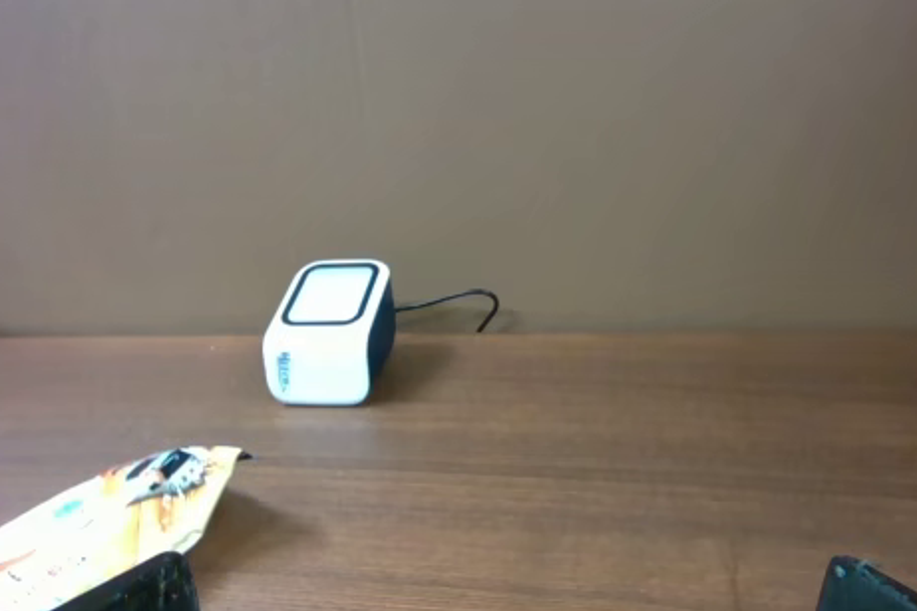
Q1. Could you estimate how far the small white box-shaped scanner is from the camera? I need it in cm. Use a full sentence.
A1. As far as I can tell, the small white box-shaped scanner is 51.3 cm from the camera.

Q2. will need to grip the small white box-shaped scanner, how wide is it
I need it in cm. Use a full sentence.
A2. To fit around the small white box-shaped scanner, the fingers should spread 10.3 cm.

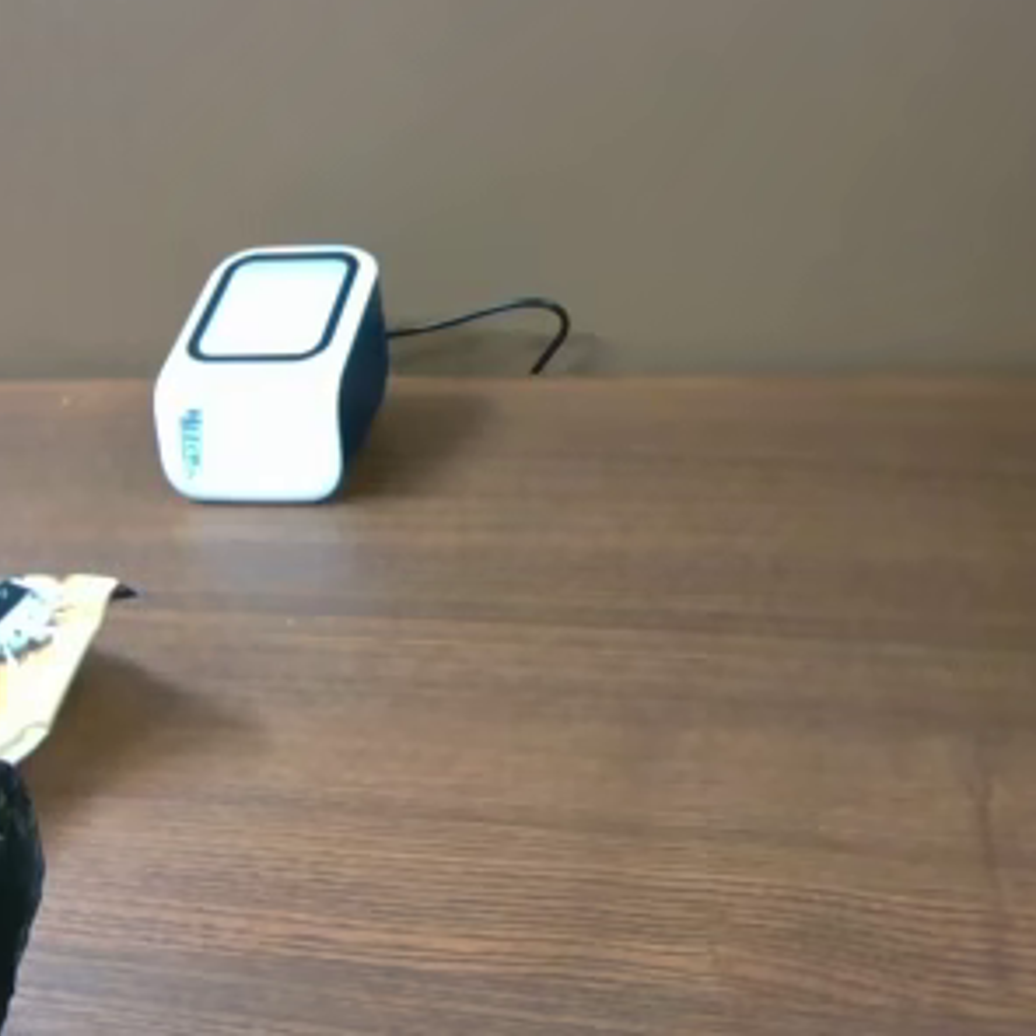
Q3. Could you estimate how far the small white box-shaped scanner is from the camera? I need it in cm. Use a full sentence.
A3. As far as I can tell, the small white box-shaped scanner is 51.3 cm from the camera.

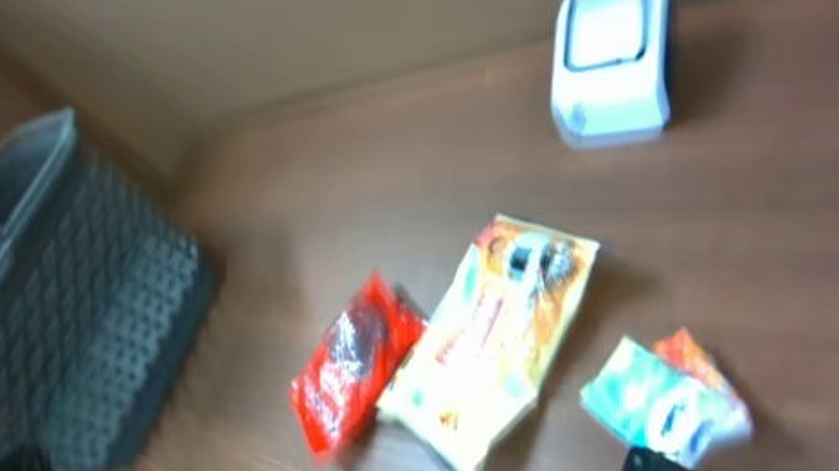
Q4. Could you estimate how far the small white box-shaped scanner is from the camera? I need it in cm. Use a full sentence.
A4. As far as I can tell, the small white box-shaped scanner is 49.7 cm from the camera.

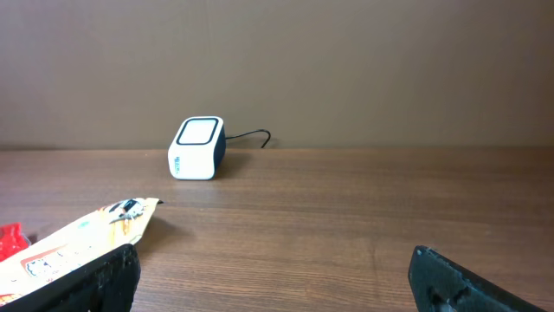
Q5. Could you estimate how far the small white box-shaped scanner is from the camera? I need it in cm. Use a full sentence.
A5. As far as I can tell, the small white box-shaped scanner is 51.3 cm from the camera.

